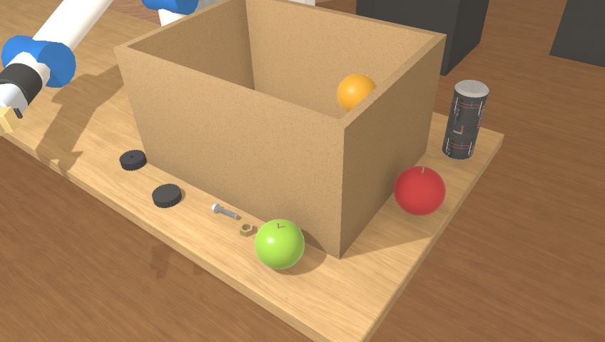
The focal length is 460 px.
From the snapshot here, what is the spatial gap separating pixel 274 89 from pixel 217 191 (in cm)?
30.6

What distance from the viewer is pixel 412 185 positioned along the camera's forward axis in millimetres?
662

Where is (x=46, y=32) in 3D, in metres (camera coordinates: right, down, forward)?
(-0.463, -0.251, 0.827)

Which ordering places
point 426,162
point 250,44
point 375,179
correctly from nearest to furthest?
point 375,179, point 426,162, point 250,44

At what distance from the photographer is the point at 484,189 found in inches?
71.18

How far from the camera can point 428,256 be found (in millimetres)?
1555

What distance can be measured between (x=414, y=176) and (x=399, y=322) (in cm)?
83.5

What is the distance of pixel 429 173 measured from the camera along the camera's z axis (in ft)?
2.203

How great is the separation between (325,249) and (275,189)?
111 mm

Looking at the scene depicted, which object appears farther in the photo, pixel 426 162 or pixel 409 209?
pixel 426 162

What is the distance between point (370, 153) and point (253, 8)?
43.0 centimetres

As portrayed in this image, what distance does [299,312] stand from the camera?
57.6 cm

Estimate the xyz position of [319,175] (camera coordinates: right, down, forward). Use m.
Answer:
(0.022, 0.006, 0.567)

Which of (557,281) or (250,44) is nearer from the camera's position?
(250,44)

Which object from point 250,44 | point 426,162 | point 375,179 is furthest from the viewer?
point 250,44

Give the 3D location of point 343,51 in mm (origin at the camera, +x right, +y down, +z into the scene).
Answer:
(71, -208, 797)

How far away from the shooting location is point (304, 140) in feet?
1.798

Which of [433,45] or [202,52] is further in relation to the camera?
[202,52]

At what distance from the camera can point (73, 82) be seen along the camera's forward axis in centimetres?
107.0

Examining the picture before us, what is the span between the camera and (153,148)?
78.0 cm

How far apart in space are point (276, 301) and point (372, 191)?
20.4 cm

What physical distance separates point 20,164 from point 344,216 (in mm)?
1928

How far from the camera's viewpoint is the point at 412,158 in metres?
0.768
